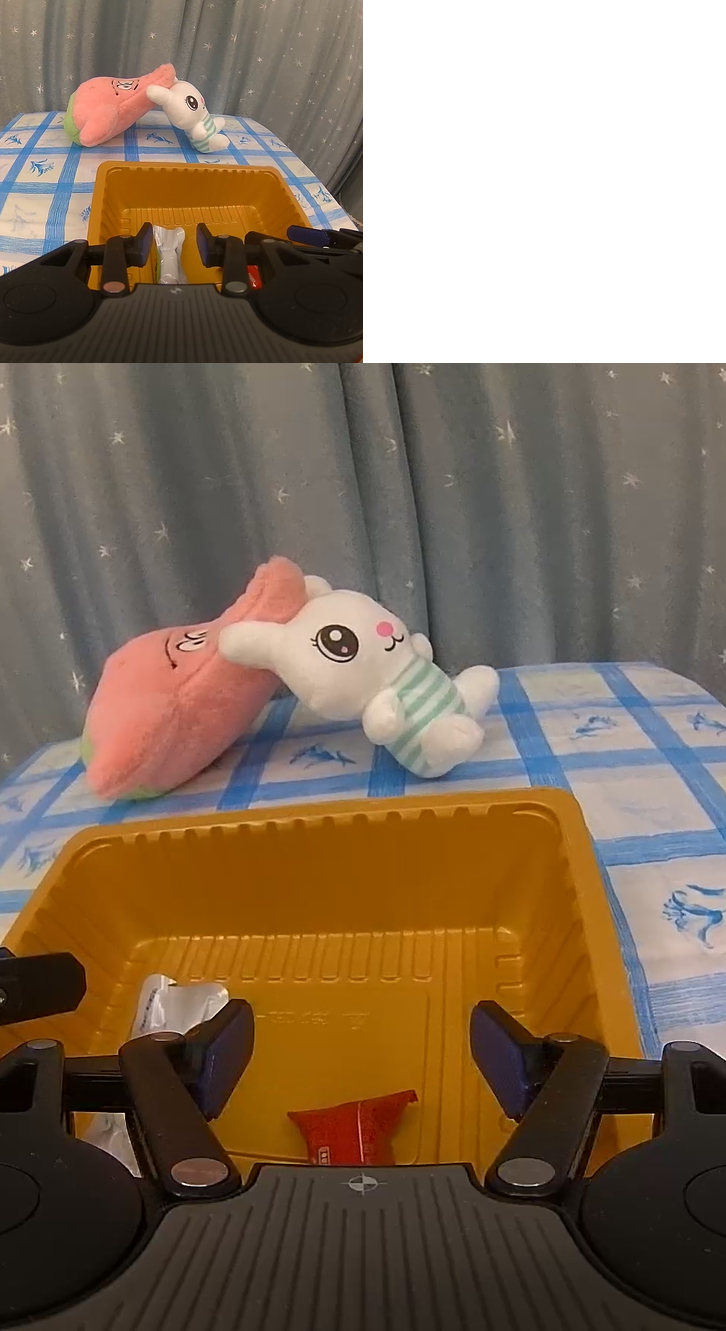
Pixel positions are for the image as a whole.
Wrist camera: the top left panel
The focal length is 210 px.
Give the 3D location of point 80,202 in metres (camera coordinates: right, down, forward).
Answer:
(-0.150, 0.032, 0.284)

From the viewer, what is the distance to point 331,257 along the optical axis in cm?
10.4

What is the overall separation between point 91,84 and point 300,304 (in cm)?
42.5

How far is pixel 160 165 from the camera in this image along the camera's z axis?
0.893 feet

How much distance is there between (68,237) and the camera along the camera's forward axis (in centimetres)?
23.7

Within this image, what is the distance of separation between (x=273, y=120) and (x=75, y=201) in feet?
2.52

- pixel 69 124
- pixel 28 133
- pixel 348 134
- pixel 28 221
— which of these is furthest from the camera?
pixel 348 134

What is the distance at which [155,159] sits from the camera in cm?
40.0

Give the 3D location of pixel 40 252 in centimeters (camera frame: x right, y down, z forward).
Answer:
(-17.7, 9.1, 20.9)

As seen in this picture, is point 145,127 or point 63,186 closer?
point 63,186

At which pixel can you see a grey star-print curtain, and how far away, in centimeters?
(264,56), 59.0 centimeters

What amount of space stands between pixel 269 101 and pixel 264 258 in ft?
2.56

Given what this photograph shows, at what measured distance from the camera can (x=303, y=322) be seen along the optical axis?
1.56 inches

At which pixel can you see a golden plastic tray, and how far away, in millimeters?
(186, 167), 279 millimeters

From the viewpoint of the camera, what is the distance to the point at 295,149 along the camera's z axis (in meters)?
0.99

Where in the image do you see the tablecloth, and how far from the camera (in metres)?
[27,195], 0.266 metres

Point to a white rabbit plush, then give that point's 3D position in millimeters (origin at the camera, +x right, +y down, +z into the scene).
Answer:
[194,117], at (25, -118, 373)

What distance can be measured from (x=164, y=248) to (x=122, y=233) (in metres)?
0.07

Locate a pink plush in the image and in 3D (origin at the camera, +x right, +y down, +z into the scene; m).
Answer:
(108,112), at (-0.126, -0.120, 0.333)

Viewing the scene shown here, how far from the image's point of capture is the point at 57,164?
335 mm

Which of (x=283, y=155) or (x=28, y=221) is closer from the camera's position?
(x=28, y=221)

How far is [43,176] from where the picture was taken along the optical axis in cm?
30.5
